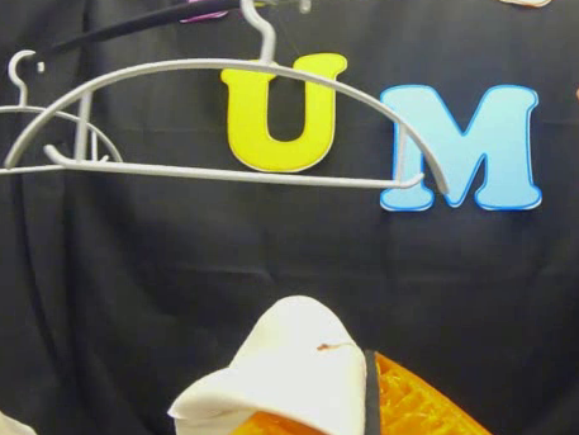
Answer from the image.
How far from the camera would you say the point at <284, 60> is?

88.2 centimeters

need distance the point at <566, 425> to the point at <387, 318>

69.2 centimeters

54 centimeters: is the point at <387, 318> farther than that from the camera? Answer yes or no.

yes

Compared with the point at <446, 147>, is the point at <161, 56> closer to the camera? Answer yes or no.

no

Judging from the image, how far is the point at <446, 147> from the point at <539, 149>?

21.0 centimeters

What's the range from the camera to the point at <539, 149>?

72.8 centimeters

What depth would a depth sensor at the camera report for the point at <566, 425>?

79.9 centimeters

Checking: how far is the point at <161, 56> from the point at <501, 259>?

101.8 centimeters

